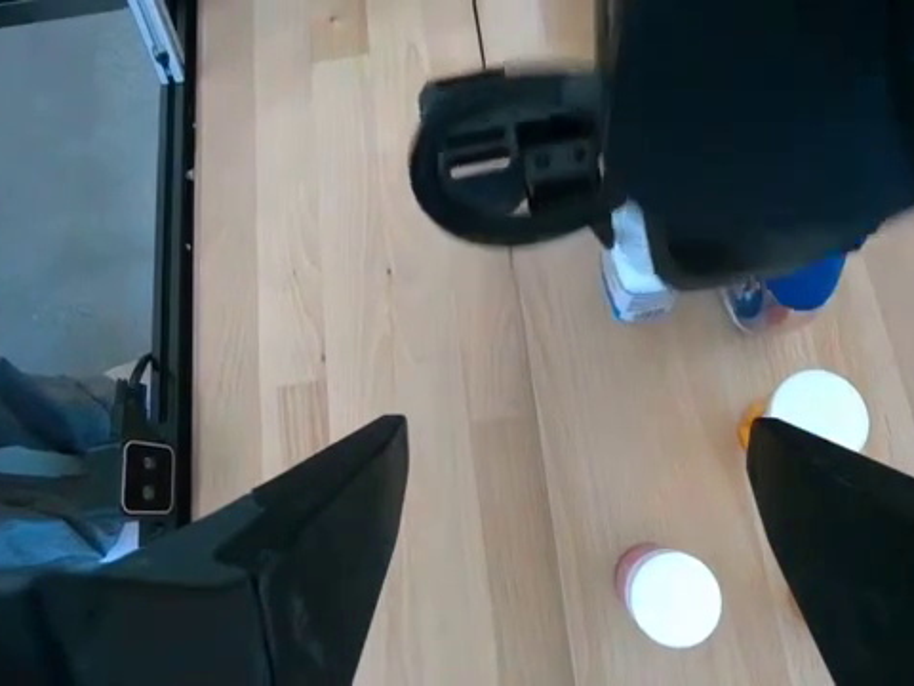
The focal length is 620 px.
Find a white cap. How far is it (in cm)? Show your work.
Position in the image: (675, 597)
Edges: (644, 631), (707, 567)
Span in pixels = √((707 - 644)² + (631 - 567)²) = 90 px
True span ≈ 3.8 cm
Distance = focal length · true span / span in pixels = 620 · 3.8 / 90 = 26.2 cm
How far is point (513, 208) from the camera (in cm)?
21.8
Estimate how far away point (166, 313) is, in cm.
44.4
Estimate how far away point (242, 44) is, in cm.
50.5
